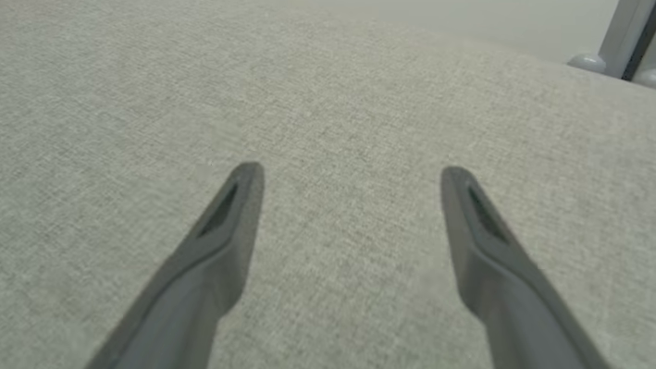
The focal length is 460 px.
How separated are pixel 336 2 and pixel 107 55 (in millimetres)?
460

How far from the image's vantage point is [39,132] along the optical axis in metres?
0.192

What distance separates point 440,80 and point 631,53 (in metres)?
0.380

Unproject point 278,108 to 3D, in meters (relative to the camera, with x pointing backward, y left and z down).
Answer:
(-0.203, 0.022, -0.034)

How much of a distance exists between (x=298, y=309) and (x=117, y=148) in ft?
0.342

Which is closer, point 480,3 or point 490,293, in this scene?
point 490,293

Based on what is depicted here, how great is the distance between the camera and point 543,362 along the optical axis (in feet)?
0.211

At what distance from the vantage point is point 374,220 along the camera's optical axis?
0.154 metres

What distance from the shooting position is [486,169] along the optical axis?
17.2cm

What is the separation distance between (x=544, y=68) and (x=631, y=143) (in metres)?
0.082

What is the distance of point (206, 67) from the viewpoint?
0.232m

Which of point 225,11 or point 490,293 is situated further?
point 225,11

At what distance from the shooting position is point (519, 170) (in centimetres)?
17.2

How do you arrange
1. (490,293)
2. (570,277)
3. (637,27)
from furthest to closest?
(637,27)
(570,277)
(490,293)

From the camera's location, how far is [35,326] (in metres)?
0.130

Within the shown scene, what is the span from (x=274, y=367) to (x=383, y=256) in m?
0.046

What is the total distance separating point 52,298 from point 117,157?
61mm

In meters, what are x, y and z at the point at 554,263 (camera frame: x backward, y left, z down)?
(-0.139, -0.071, 0.025)

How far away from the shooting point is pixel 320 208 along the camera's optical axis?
0.519 feet

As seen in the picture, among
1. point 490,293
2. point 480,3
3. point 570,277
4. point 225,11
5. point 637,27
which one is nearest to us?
point 490,293

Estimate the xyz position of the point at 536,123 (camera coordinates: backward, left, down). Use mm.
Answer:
(-198, -95, -28)

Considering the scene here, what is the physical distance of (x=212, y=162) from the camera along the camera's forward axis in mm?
177
